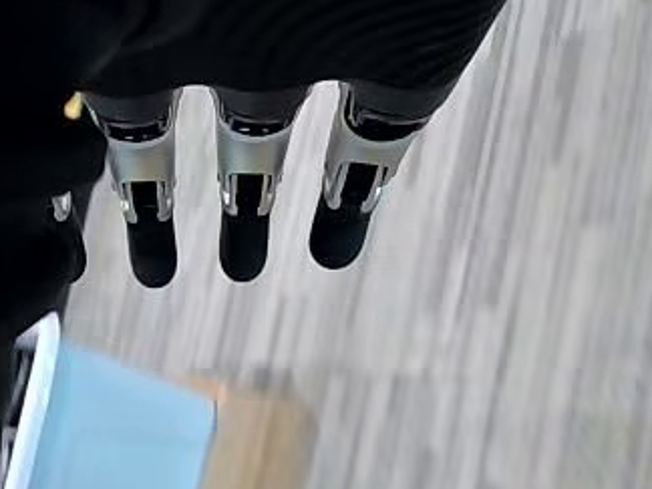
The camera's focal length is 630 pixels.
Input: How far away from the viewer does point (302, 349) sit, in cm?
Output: 93.6 centimeters
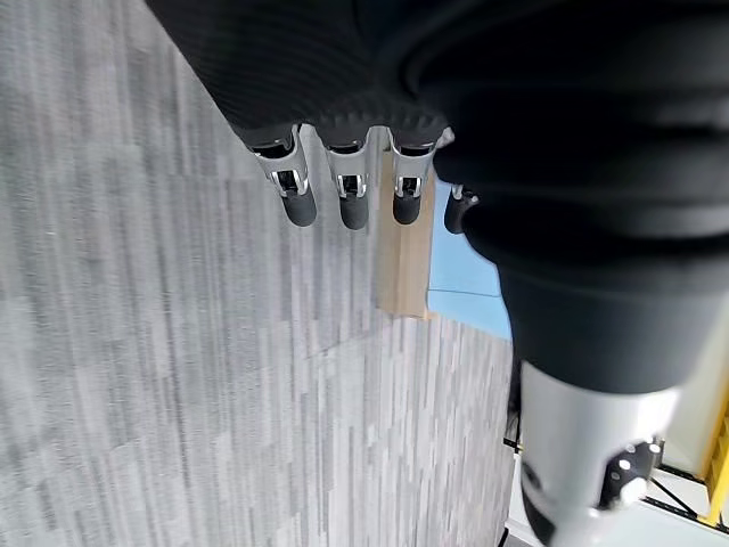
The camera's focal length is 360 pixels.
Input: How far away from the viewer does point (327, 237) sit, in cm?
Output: 76.1 centimeters
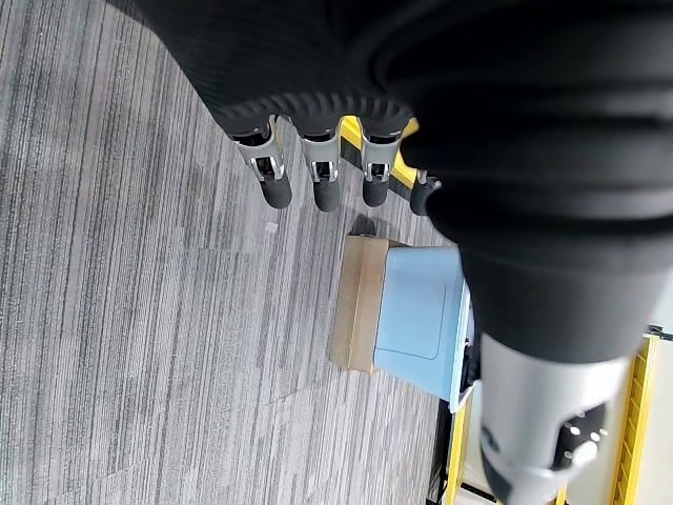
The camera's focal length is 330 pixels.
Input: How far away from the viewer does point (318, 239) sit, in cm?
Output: 89.6 centimeters
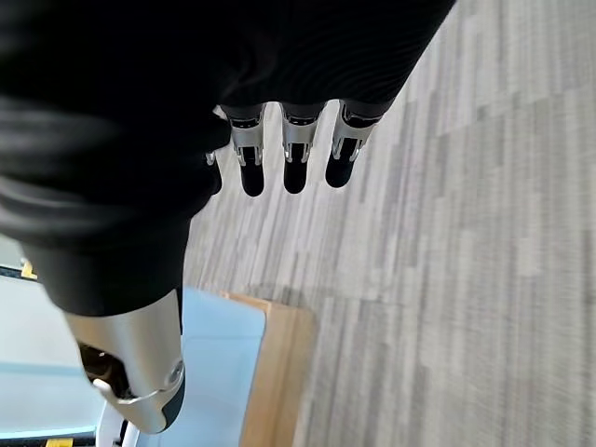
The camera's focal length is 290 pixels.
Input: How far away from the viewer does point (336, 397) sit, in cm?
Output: 66.7 centimeters
